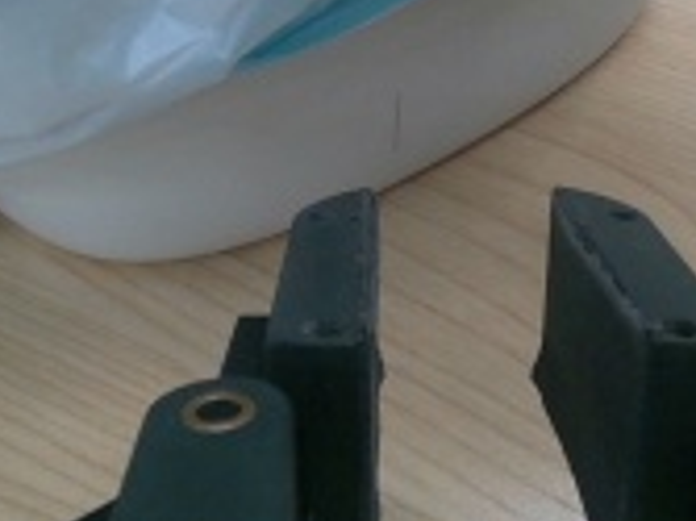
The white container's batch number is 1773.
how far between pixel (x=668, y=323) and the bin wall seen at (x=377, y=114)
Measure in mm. approximately 101 millimetres
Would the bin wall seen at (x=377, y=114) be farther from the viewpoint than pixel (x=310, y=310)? yes
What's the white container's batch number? The white container's batch number is 1773.
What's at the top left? a pale plastic bag
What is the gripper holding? nothing, its jaws are open and empty
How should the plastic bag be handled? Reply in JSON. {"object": "plastic bag", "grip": "gentle pinch on a loose fold", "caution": "avoid snagging or tearing the thin film"}
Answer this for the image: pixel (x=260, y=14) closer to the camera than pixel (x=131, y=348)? yes
